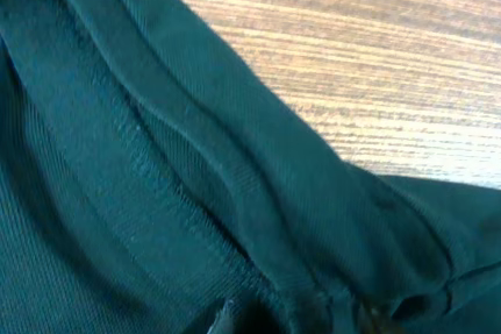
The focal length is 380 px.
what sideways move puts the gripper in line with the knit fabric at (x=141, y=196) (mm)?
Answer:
left by 45
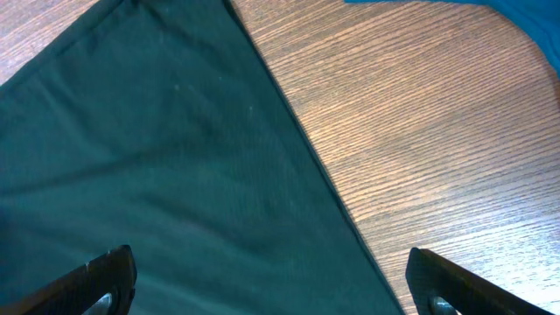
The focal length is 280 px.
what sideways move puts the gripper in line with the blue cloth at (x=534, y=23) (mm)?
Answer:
right by 165
